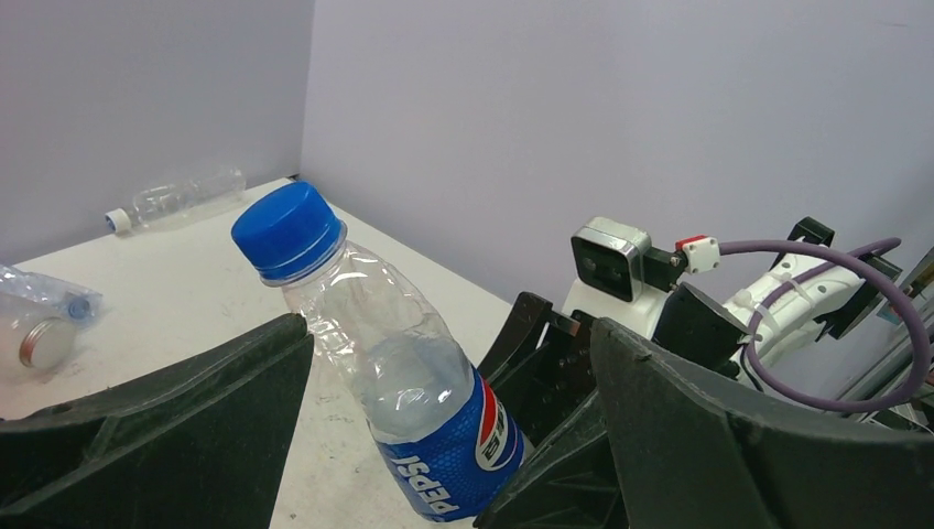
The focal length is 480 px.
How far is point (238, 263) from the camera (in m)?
0.72
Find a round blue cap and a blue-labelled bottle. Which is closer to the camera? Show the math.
Round blue cap: pixel (286, 231), depth: about 14.3 cm
Blue-labelled bottle: pixel (448, 440), depth: about 18.1 cm
Compare the depths: 14.3 < 18.1
Answer: round blue cap
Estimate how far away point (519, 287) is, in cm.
87.5
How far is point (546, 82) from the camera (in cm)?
71.4
